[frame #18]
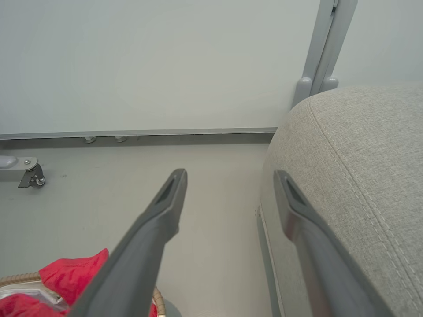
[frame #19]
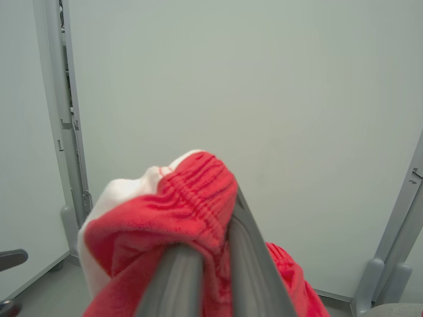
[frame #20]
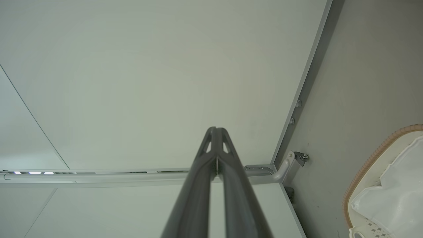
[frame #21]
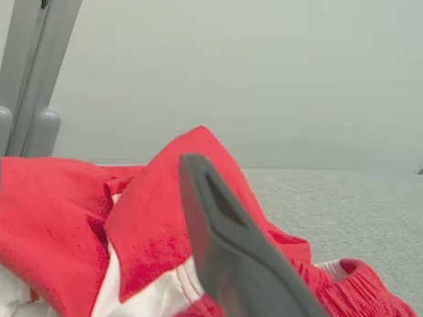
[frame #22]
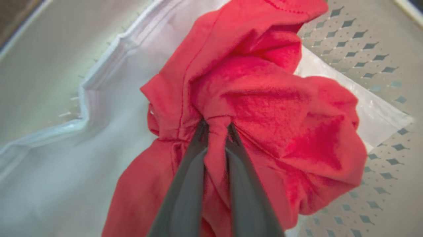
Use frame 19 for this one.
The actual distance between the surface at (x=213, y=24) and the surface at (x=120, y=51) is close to 24.9 centimetres.
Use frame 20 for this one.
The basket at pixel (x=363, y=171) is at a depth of 31.8 centimetres.
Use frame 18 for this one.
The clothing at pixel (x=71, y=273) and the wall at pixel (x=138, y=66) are 41.4 centimetres apart.
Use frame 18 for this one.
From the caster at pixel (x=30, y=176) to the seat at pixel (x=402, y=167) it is 71.9 centimetres.
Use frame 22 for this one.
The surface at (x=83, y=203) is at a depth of 12.4 centimetres.
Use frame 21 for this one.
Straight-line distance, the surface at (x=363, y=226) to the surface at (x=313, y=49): 35.9 centimetres.
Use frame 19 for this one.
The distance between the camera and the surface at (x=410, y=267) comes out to 51.3 centimetres.
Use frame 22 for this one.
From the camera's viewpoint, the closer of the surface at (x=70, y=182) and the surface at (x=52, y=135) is the surface at (x=52, y=135).
